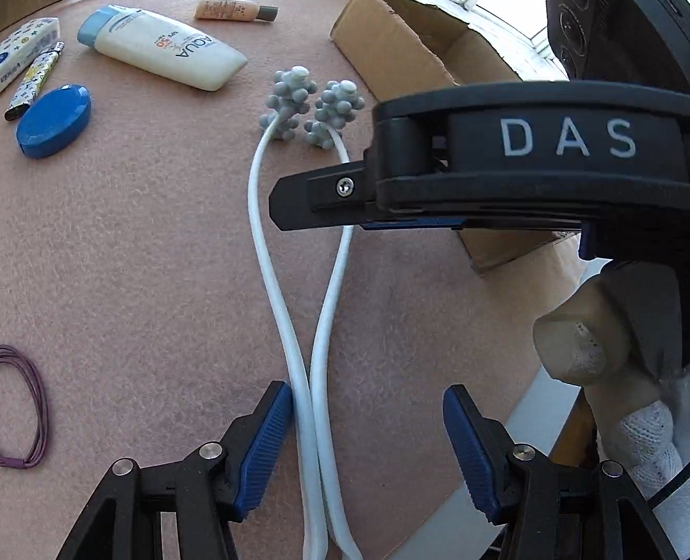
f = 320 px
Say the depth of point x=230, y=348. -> around 122 millimetres
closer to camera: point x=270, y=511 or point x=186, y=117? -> point x=270, y=511
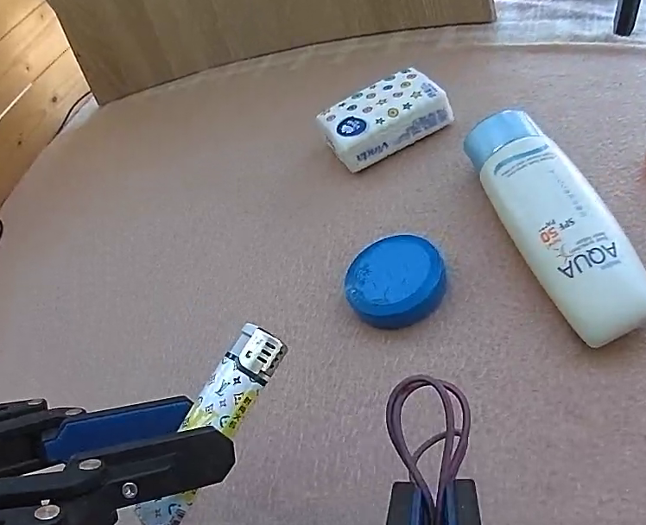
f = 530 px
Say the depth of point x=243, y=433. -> around 250 millimetres
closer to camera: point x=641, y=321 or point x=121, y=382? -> point x=641, y=321
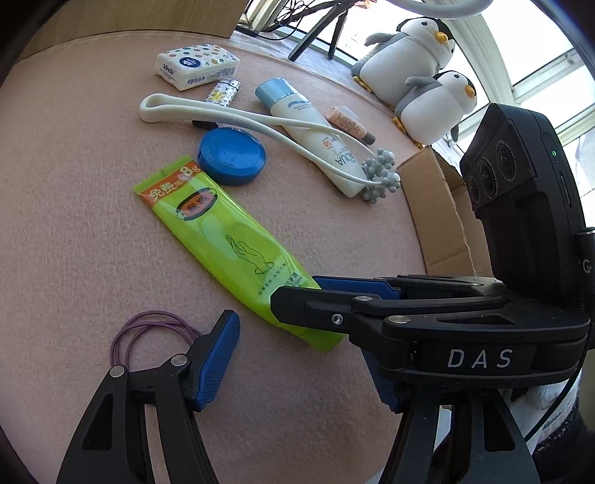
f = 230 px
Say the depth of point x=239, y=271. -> around 121 millimetres
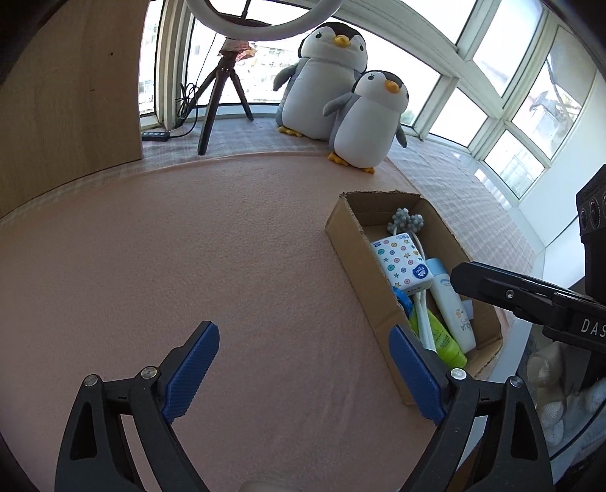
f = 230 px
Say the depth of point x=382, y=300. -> around 223 millimetres
